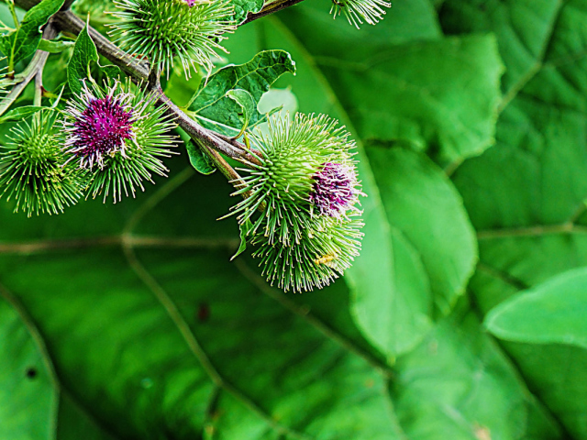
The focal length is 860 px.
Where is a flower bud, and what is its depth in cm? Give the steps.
Position in the image: (116, 137)
Opposite edges: (91, 81), (141, 190)
Size in pixels = √((141 - 91)² + (190 - 81)²) = 120 px
Real size ≈ 3.2 cm
Depth = focal length · real size / size in pixels = 860 · 3.2 / 120 = 22.9 cm
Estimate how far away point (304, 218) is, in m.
0.237
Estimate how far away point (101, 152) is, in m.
0.227
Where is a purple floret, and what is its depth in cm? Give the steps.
Position in the image: (101, 130)
Opposite edges: (81, 162), (120, 104)
Size in pixels = √((120 - 81)² + (162 - 104)²) = 70 px
Real size ≈ 1.9 cm
Depth = focal length · real size / size in pixels = 860 · 1.9 / 70 = 23.3 cm
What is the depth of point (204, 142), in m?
0.231
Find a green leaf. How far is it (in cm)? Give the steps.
Position in the image: (243, 81)
Opposite edges: (195, 115), (289, 55)
Size in pixels = √((289 - 195)² + (115 - 55)²) = 112 px
Real size ≈ 3.1 cm
Depth = focal length · real size / size in pixels = 860 · 3.1 / 112 = 23.8 cm
